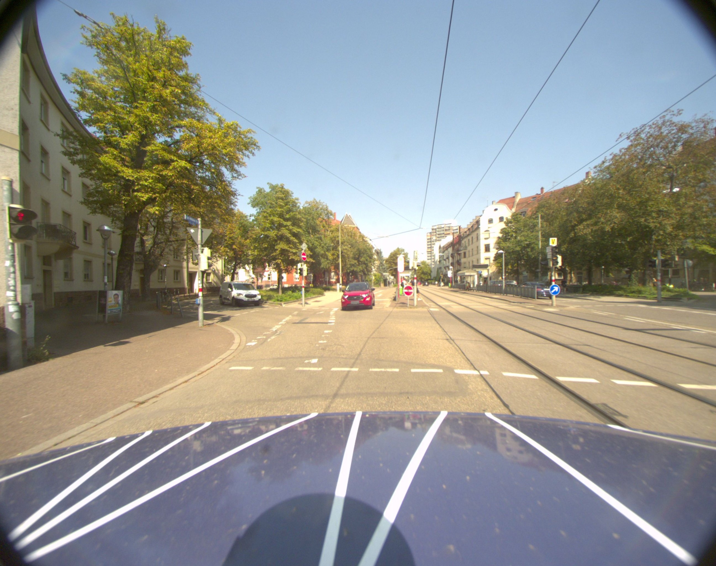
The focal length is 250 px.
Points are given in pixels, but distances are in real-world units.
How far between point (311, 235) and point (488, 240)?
154ft

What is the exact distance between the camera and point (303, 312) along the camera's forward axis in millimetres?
14761

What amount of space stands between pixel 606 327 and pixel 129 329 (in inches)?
667

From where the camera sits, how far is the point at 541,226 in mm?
32680

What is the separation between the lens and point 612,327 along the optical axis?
28.1ft

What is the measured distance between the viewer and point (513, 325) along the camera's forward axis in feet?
30.3

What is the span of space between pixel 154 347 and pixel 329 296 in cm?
2113

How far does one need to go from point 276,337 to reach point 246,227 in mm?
21262

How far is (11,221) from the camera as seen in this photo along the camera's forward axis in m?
4.14

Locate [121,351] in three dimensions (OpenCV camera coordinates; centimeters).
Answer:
(-585, 162, 618)

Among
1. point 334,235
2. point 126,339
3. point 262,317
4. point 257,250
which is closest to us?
point 126,339

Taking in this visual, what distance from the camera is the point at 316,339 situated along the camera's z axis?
7.72m

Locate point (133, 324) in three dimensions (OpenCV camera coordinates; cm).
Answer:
(-940, 158, 1044)

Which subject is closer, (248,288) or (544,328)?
(544,328)

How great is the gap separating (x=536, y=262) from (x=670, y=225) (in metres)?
29.3

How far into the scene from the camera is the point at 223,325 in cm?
1121

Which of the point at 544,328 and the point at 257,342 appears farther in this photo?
the point at 544,328

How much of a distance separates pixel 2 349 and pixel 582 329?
1394cm

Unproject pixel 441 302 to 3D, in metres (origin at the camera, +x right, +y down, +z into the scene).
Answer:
(6.29, 1.26, 19.40)

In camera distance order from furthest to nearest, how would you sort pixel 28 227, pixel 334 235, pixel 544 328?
pixel 334 235, pixel 544 328, pixel 28 227

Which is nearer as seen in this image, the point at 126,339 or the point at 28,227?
the point at 28,227

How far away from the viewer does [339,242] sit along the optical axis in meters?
43.9

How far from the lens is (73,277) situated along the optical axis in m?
18.0
